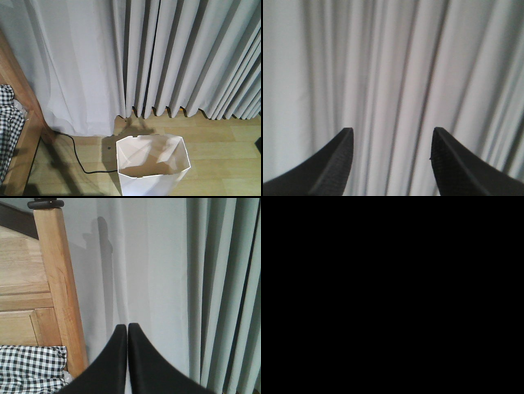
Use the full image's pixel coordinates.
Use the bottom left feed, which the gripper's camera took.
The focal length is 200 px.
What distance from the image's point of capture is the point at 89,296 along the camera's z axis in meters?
0.771

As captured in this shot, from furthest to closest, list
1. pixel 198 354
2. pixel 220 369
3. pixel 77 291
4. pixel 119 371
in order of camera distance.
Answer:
1. pixel 220 369
2. pixel 198 354
3. pixel 77 291
4. pixel 119 371

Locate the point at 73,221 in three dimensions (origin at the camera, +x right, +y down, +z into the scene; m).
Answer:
(-0.183, -0.227, 0.700)

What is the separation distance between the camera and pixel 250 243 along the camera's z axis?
71.0 cm

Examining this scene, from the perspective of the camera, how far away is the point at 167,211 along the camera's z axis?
2.185ft

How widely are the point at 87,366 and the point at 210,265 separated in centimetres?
59.7

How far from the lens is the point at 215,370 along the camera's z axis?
3.373ft

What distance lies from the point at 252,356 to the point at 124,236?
2.744ft

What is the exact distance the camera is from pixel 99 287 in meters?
0.763

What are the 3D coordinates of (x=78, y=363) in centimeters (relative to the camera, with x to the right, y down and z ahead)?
(-17.0, 26.9, 72.2)

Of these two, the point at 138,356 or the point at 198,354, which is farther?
the point at 198,354

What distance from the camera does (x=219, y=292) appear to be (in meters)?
0.788

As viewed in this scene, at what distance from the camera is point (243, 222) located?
2.471 feet

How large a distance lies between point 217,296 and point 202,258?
175mm

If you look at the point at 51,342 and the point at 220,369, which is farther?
the point at 220,369

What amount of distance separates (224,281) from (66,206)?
63.2 cm

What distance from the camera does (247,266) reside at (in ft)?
2.482
